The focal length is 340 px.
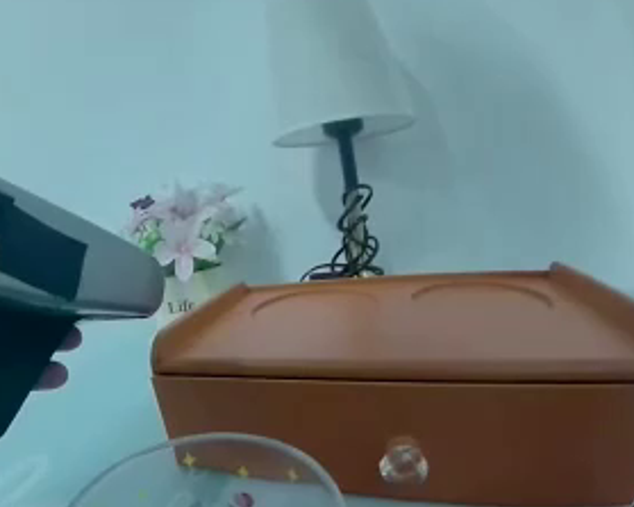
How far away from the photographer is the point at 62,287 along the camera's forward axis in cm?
8.2

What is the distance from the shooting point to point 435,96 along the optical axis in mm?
466

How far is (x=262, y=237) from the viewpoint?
52.3 cm

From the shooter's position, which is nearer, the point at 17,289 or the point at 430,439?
the point at 17,289

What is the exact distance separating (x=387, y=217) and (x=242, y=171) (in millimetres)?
212

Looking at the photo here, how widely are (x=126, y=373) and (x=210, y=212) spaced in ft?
0.683

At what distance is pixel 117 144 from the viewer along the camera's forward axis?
0.532 m

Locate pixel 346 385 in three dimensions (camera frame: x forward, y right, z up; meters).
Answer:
(0.132, 0.014, -0.050)

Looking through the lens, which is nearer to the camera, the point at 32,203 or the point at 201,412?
the point at 32,203

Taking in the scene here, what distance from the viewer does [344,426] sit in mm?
134

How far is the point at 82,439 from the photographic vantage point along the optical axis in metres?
0.183

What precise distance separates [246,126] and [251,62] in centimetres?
9.2

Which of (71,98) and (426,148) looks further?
(71,98)

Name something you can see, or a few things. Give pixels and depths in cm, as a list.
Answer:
- tray (421, 380): 12.9 cm

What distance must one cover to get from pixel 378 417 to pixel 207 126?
1.618 feet

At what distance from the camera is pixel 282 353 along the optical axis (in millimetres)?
149

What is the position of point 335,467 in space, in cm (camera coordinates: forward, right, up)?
(13.8, 1.4, -9.3)

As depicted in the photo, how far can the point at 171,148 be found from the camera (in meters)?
0.521
